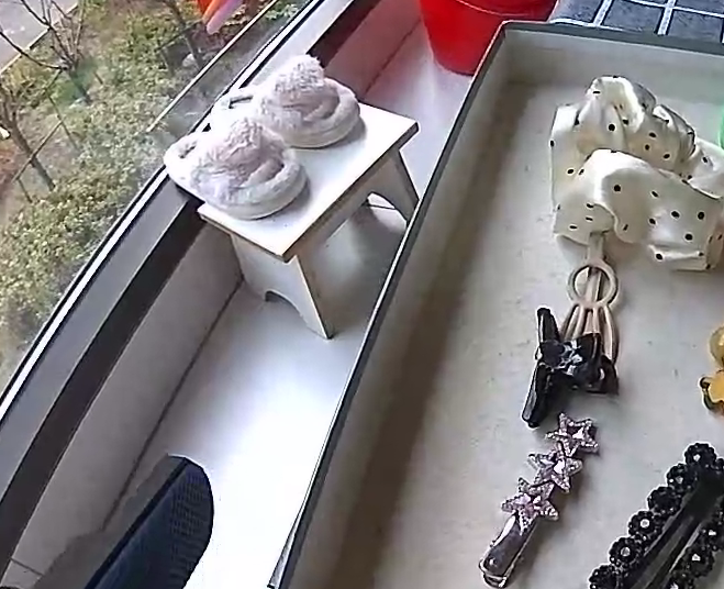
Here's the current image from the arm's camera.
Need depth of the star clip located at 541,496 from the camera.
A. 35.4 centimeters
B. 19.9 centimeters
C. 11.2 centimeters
B. 19.9 centimeters

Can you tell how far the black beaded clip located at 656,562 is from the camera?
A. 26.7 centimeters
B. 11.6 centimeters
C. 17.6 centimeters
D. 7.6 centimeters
C. 17.6 centimeters

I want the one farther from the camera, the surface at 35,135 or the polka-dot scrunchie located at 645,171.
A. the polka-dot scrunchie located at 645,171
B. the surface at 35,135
B. the surface at 35,135

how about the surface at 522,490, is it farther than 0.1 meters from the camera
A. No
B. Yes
B. Yes

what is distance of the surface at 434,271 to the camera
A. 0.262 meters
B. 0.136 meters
A. 0.262 meters

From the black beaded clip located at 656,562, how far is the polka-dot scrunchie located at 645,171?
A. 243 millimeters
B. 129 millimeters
B. 129 millimeters

